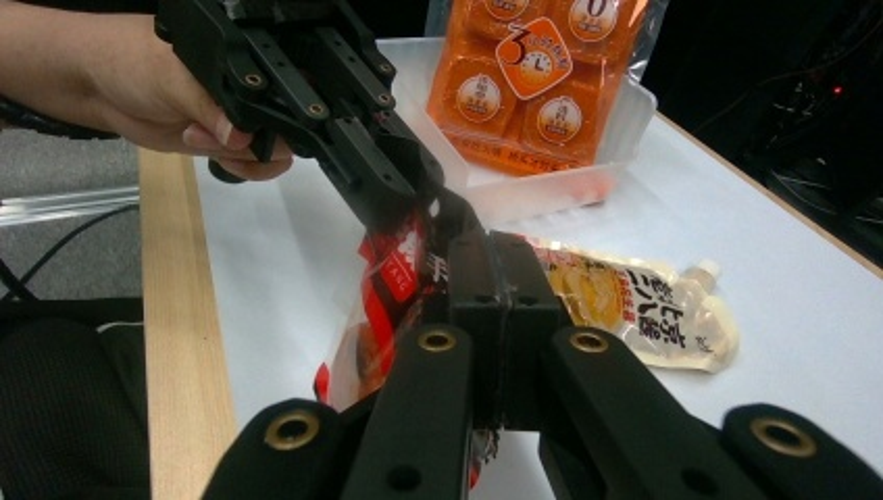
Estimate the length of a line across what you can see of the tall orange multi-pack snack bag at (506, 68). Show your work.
Actual size ≈ 14.6 cm
Opposite edges: (442, 53), (616, 96)
Size in the image = sqrt((616 - 442)^2 + (96 - 53)^2) = 179 px
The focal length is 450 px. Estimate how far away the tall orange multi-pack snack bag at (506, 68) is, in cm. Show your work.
Depth = focal length * actual size / size in the image = 450 * 14.6 / 179 = 36.7 cm
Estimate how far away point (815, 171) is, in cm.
177.7
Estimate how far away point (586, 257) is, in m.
0.33
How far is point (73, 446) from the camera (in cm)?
23.9
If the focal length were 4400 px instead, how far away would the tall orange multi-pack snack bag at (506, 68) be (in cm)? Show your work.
Depth = focal length * actual size / size in the image = 4400 * 14.6 / 179 = 358.9 cm
